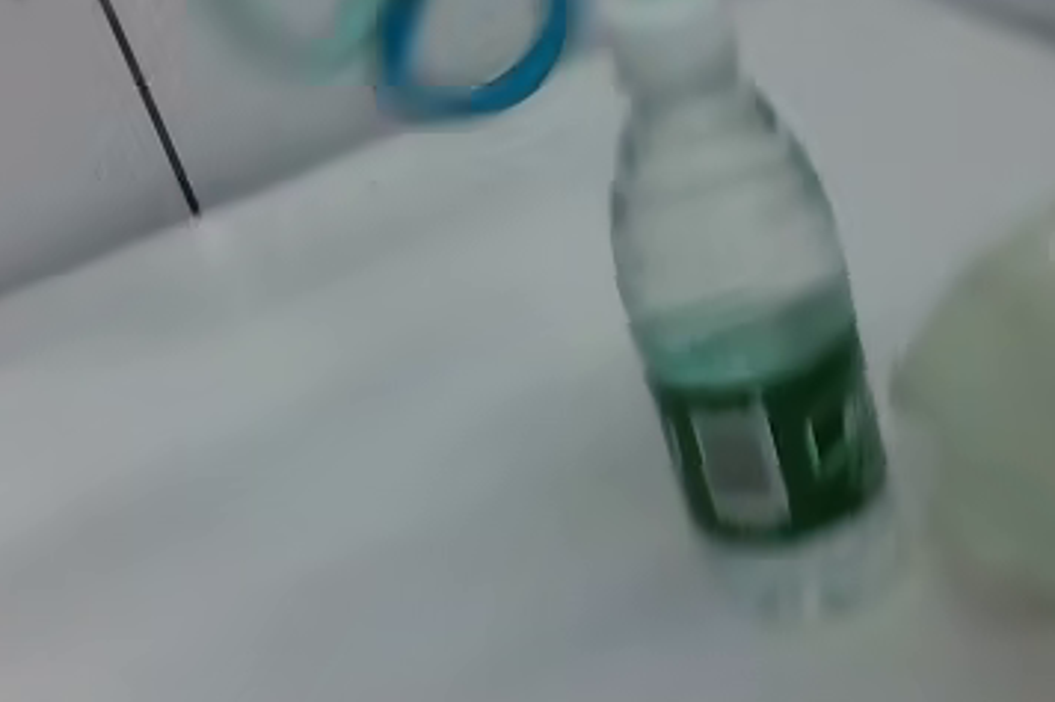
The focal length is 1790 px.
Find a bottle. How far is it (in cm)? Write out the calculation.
Location: (727, 250)
Opposite edges: (631, 328), (845, 267)
Size in pixels = √((845 − 631)² + (328 − 267)²) = 223 px
Physical size ≈ 5.8 cm
Distance from the camera = focal length × physical size / size in pixels = 1790 × 5.8 / 223 = 46.6 cm
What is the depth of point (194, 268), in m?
0.810
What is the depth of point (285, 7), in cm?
86.7
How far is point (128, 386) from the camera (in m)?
0.727
